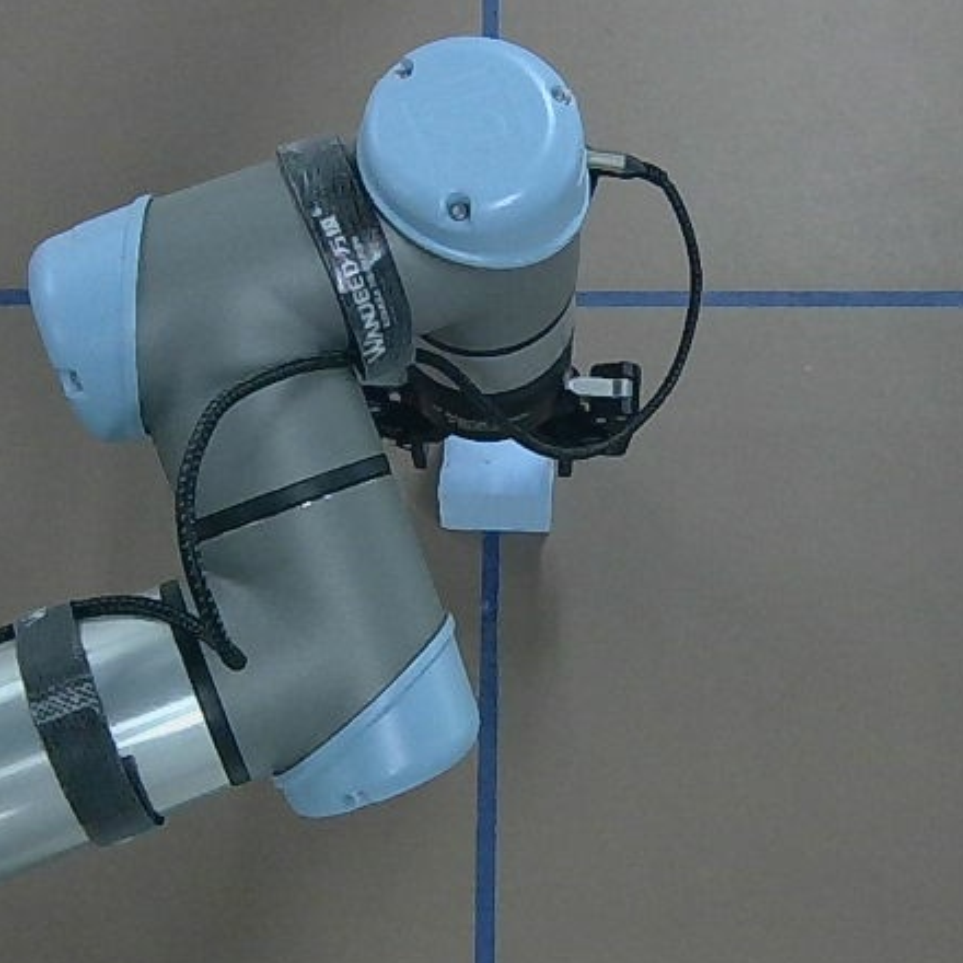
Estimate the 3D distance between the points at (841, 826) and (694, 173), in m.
0.395
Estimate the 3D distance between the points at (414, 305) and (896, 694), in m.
0.413
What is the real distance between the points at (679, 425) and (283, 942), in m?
0.352
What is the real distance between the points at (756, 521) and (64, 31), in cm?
53.0
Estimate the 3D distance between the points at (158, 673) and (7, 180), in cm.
53.0
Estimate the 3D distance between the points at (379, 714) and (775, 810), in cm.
34.9
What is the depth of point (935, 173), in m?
0.932
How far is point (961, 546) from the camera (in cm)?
85.1
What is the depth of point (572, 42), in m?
0.967
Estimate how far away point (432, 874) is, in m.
0.783
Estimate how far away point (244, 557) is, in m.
0.514
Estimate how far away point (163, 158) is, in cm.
93.4
